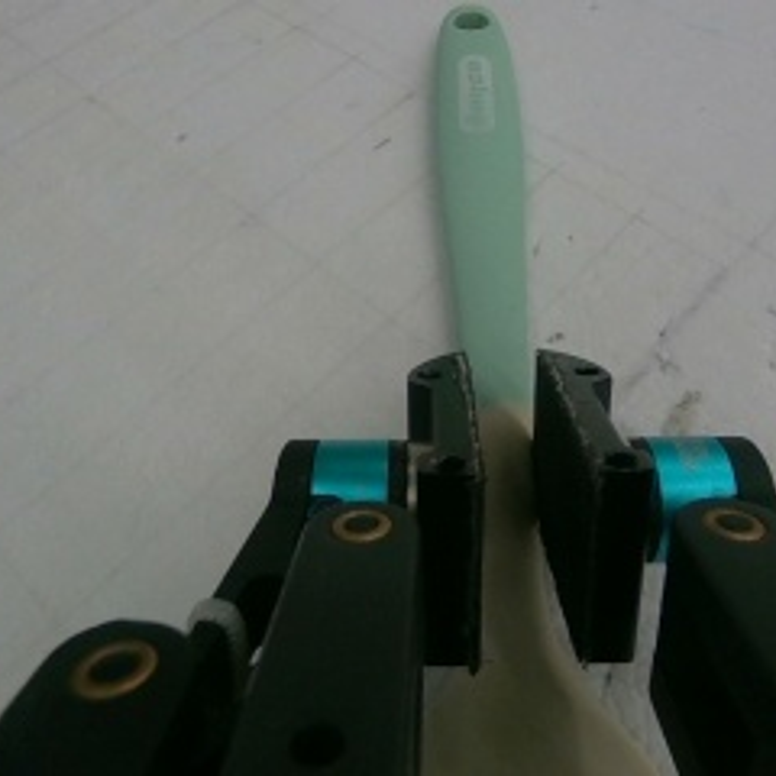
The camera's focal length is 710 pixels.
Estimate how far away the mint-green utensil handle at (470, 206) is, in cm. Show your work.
Actual size ≈ 1.5 cm
Endpoints: (443, 208), (520, 205)
Size in the image = sqrt((520 - 443)^2 + (208 - 205)^2) = 77 px
Distance from the camera = focal length * actual size / size in the image = 710 * 1.5 / 77 = 13.8 cm
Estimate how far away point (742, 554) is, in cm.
6.4
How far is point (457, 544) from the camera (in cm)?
7.4
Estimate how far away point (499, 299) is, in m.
0.127
